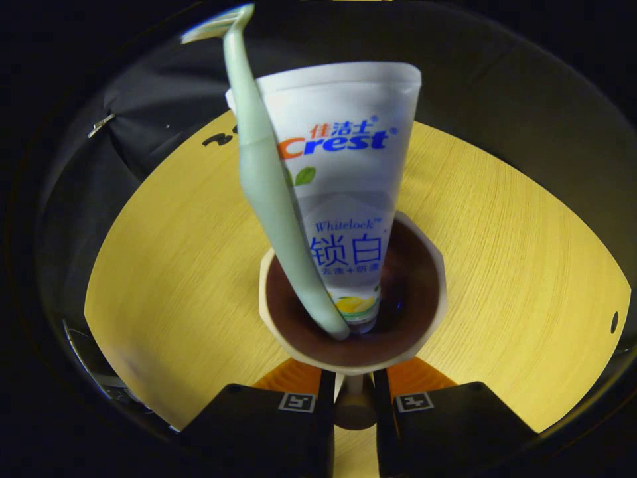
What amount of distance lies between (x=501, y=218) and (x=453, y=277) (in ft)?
0.374

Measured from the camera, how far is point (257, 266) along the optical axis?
0.203m

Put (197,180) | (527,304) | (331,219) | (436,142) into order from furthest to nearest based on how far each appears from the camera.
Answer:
(197,180), (436,142), (527,304), (331,219)

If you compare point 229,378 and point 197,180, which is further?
point 197,180

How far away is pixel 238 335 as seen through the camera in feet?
0.576

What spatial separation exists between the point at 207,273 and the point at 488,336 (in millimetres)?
296

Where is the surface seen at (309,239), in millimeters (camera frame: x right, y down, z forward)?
(-3, 0, 73)

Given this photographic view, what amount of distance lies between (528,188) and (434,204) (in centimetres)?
18.6

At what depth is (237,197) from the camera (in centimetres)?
24.7

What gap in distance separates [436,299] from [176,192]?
359mm

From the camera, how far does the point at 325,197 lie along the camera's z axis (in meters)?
0.063

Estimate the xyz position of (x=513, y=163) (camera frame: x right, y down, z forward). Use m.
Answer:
(0.286, -0.136, 0.201)

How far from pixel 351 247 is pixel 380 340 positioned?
0.198 feet

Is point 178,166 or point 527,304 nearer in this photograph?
point 527,304

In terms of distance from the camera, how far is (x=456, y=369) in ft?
0.421

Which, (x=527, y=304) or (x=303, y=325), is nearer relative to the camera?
(x=303, y=325)

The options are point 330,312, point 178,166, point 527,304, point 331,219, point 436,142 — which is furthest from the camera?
point 178,166

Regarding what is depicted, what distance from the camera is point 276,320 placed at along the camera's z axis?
0.091 metres

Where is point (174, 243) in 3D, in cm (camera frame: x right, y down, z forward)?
(-19.0, 0.5, 23.5)

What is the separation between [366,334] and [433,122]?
0.336 meters

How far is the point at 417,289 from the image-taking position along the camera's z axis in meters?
0.091

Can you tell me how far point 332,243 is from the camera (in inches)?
2.88

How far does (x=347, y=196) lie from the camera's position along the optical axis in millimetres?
63
